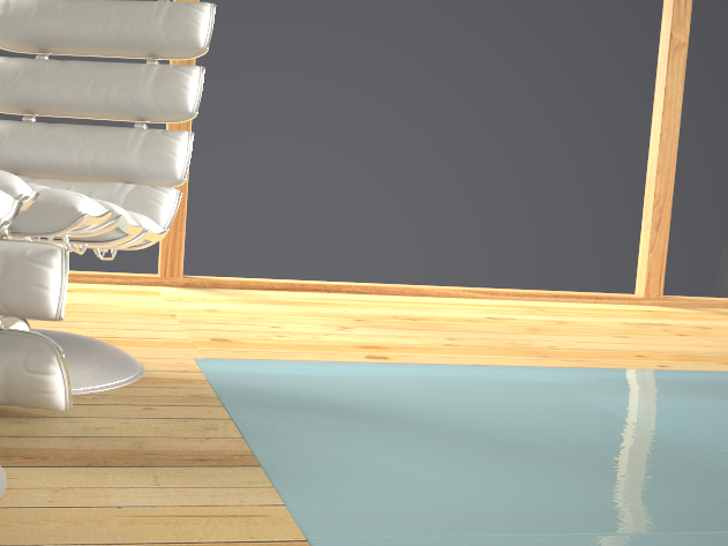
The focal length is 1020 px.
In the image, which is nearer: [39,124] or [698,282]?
[39,124]

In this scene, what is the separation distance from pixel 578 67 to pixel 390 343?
5.48ft

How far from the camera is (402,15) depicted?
3684mm

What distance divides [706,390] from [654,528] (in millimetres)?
1087

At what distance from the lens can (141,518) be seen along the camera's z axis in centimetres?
130

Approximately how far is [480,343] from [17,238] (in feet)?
4.48

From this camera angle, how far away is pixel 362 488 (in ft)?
4.93

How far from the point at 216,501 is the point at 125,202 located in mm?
950

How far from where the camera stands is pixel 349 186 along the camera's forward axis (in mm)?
3705

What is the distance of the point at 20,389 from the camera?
1.68 m

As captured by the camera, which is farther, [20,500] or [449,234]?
[449,234]

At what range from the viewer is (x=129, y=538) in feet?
4.04

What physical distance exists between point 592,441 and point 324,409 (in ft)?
1.61

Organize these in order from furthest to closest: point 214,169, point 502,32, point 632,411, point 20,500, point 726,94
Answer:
point 726,94 → point 502,32 → point 214,169 → point 632,411 → point 20,500

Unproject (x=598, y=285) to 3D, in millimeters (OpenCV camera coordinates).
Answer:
(899, 48, 4042)

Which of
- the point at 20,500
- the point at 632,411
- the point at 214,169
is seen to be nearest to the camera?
the point at 20,500

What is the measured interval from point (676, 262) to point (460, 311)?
1.11 m

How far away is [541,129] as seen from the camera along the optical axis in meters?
3.90

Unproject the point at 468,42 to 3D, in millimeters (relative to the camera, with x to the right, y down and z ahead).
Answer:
(382, -845, 3771)

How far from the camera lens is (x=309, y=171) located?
12.0 feet

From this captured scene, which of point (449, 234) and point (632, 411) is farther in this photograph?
point (449, 234)

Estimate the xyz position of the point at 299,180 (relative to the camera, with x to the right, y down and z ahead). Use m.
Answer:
(-0.23, -0.33, 3.65)

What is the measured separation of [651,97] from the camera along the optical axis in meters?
4.01
